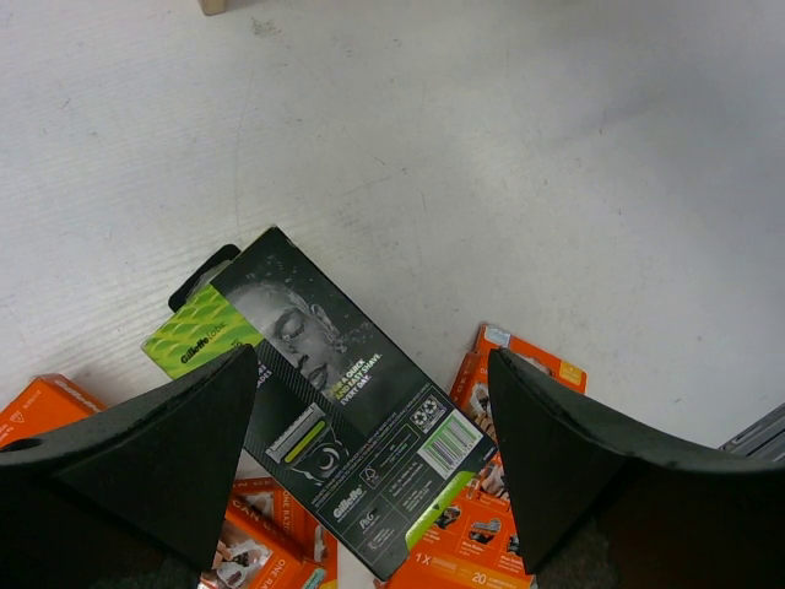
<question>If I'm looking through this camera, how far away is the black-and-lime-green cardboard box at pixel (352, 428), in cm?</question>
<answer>26.0 cm</answer>
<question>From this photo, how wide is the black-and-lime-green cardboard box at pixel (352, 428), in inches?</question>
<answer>3.7 in</answer>
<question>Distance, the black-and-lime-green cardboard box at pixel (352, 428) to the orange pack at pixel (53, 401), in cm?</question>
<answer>15.4 cm</answer>
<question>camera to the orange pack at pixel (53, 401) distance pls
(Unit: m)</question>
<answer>0.244 m</answer>
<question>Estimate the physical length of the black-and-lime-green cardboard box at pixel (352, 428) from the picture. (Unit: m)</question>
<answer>0.177 m</answer>
